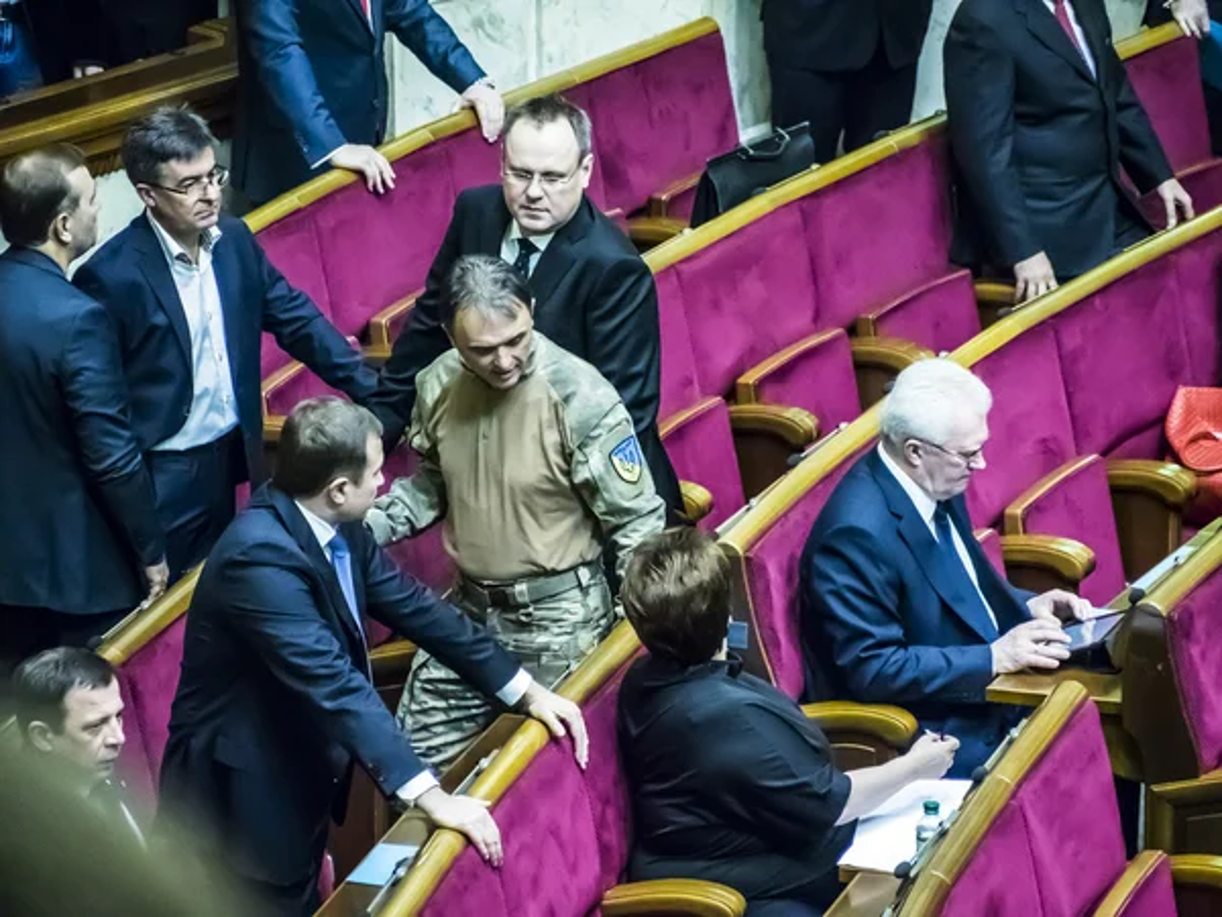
depth from camera for the eyeglasses at pixel x=540, y=176
4.88 meters.
How far away from the viewer does the camouflage trousers at pixel x=520, y=634 sit?
4.75 meters.
please estimate depth for the eyeglasses on face at pixel x=196, y=184
4.95 meters.
Guess how far the white document at pixel x=899, y=826 is from the lens.
4.51 meters.
From the camera's point of view, which is nearer: the spot at pixel x=17, y=245 or the spot at pixel x=1039, y=11?
The spot at pixel x=17, y=245.
